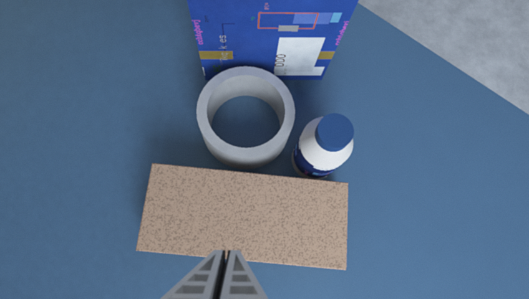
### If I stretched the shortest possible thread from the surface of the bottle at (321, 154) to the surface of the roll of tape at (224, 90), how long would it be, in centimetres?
1 centimeter

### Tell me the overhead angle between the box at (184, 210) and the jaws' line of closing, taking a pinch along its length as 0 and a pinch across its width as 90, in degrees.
5°

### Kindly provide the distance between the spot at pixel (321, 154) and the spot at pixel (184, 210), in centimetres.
13 centimeters

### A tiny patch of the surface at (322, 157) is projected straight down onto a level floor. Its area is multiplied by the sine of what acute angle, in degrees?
29°

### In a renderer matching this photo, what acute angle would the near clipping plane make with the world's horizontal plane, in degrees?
16°

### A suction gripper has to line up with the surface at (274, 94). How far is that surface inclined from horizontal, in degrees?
90°

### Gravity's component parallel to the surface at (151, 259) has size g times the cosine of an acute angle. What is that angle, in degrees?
90°

